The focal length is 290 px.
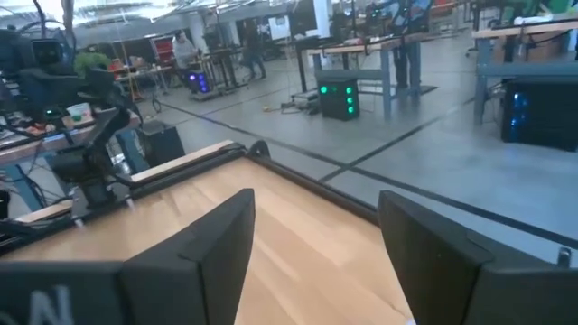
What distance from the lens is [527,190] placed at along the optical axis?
5.735ft

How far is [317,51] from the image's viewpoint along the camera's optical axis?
3595 millimetres

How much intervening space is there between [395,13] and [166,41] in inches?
139.59

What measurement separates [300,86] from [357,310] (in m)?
4.70

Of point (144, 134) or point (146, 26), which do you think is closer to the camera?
point (144, 134)

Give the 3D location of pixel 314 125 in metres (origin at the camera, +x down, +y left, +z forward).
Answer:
(-0.422, -0.324, 3.528)

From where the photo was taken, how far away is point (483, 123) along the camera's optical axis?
270.1cm

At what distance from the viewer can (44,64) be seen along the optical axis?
50.7cm

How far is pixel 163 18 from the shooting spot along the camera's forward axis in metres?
4.62

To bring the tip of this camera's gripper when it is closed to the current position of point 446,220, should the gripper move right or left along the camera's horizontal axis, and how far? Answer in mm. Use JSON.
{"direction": "right", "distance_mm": 34}

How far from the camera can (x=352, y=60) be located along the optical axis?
3521 millimetres

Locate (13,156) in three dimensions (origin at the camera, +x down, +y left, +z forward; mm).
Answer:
(-16, 1360, 1431)

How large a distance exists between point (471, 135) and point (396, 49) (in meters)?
1.40

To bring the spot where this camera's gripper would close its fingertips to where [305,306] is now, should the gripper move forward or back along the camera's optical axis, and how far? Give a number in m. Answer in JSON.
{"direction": "forward", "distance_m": 0.241}

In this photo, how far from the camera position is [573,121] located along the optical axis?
197.8 centimetres

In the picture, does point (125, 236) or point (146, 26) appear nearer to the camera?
point (125, 236)

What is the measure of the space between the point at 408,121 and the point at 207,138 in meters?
2.42

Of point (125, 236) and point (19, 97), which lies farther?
point (125, 236)

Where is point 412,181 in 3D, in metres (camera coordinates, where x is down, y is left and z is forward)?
(0.155, -0.878, 2.050)

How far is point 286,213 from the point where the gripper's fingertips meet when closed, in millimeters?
438

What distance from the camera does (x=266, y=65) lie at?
507.1 cm

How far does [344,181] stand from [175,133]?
1.43 metres

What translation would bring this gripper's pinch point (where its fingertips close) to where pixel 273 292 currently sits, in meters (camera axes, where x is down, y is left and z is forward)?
(0.155, 0.030, 0.270)

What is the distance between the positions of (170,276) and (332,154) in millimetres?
2668

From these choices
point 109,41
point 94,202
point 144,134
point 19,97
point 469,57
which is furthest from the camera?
point 469,57

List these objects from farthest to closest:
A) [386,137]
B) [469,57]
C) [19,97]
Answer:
[469,57] → [386,137] → [19,97]

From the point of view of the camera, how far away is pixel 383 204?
0.337 feet
